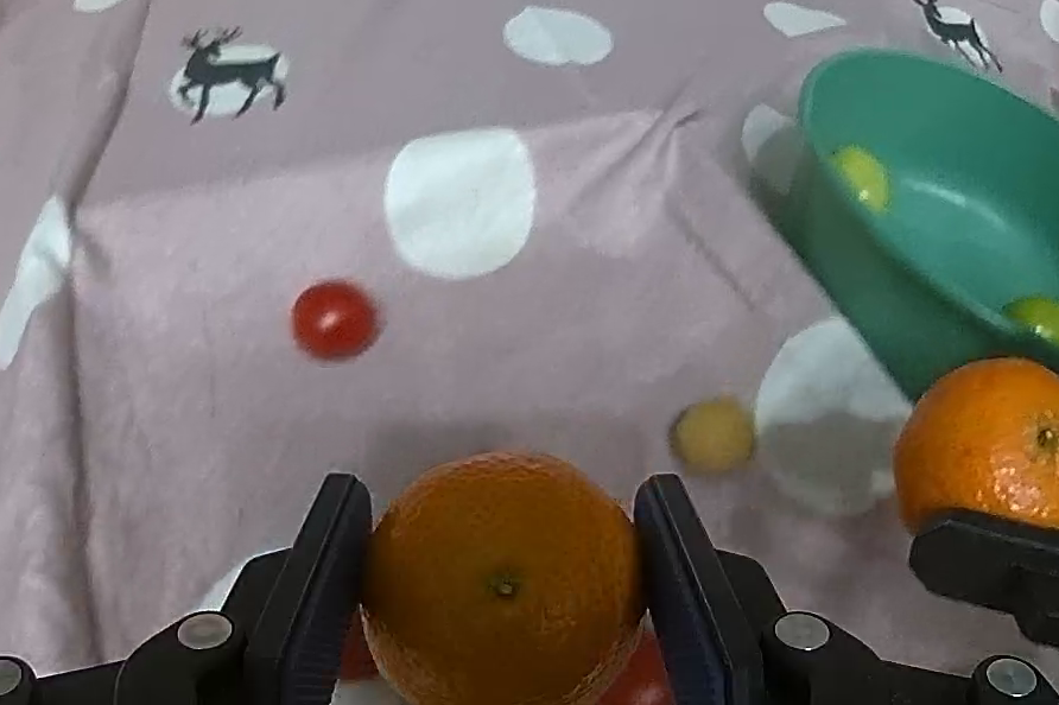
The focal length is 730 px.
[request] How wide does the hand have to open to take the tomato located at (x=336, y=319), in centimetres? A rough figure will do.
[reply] I'd say 3 cm.
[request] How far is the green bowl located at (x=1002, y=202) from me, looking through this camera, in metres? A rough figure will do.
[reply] The green bowl located at (x=1002, y=202) sits about 0.34 m away.
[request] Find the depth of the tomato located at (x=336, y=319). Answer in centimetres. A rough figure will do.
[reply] The tomato located at (x=336, y=319) sits about 25 cm away.
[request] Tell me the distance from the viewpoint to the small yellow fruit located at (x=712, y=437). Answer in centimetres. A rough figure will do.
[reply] Its depth is about 23 cm.
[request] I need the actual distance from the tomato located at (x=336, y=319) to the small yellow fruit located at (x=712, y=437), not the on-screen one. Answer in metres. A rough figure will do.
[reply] Best guess: 0.13 m.
